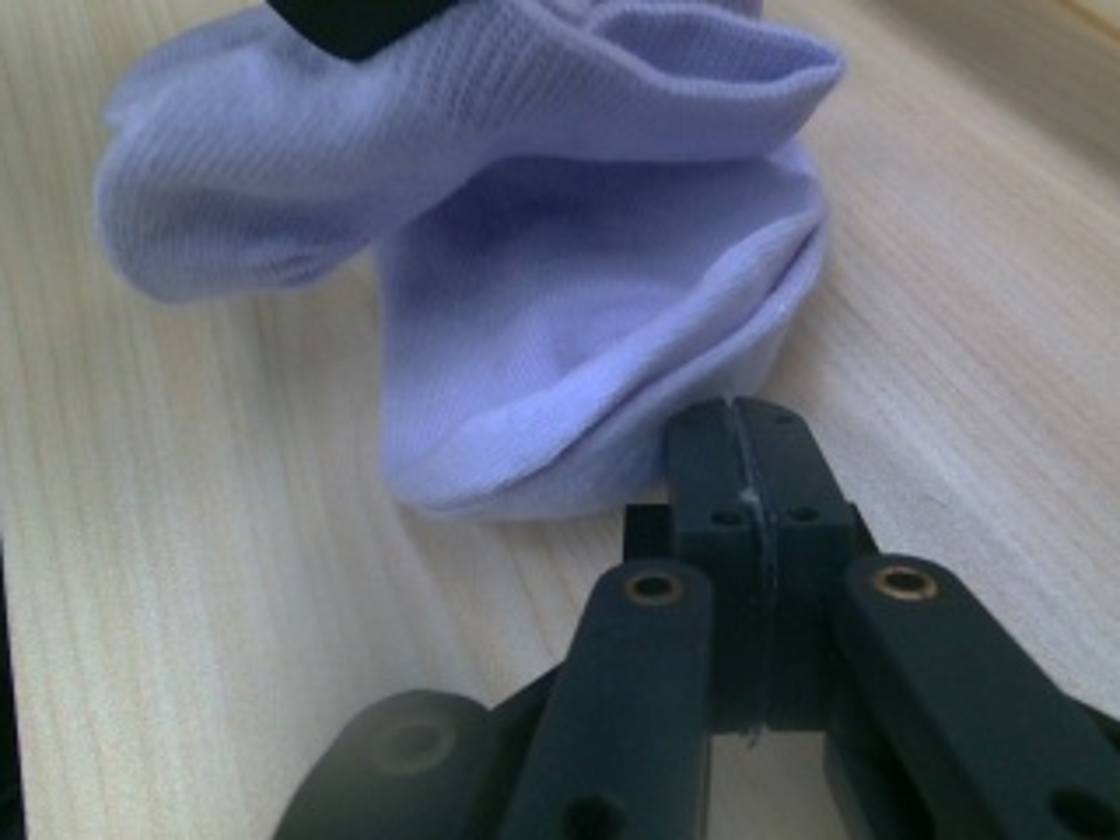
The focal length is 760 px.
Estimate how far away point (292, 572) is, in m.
0.123
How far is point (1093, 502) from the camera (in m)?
0.104
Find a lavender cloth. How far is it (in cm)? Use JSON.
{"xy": [554, 152], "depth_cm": 9.2}
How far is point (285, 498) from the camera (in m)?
0.130
